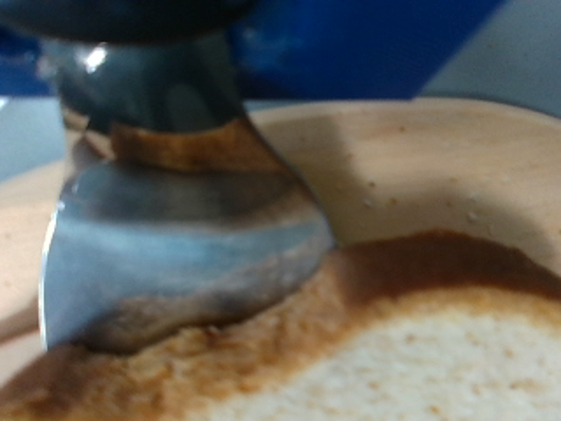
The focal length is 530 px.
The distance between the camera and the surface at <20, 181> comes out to 10 cm.
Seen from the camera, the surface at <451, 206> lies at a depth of 11 cm.
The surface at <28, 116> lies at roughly 12 cm from the camera.
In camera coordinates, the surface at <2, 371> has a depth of 11 cm.
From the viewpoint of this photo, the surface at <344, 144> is 10 cm away.
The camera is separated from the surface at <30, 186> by 10 cm.
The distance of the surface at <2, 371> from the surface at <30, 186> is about 4 cm.
